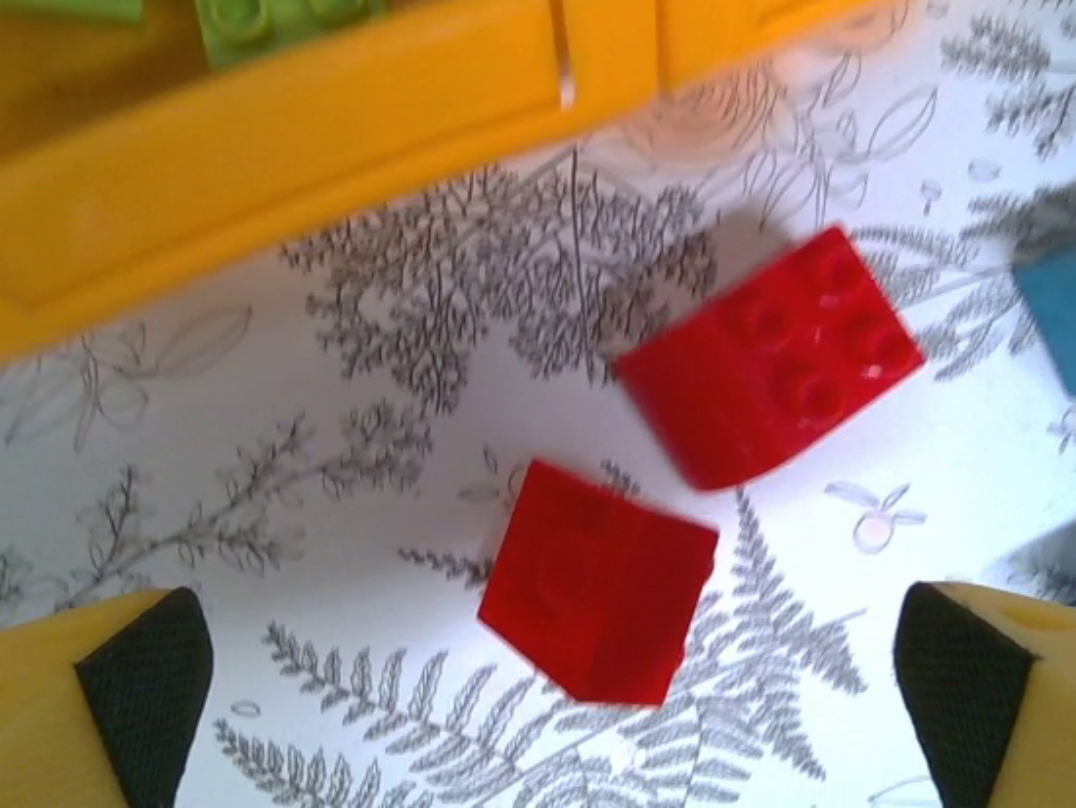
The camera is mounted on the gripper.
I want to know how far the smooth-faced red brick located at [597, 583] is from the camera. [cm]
12.2 centimeters

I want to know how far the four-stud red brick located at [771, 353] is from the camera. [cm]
13.8 centimeters

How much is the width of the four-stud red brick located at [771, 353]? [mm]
32 millimeters

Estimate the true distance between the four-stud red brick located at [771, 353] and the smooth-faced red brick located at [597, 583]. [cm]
5.2 centimeters

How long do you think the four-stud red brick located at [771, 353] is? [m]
0.049 meters

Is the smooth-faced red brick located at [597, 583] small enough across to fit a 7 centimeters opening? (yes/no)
yes

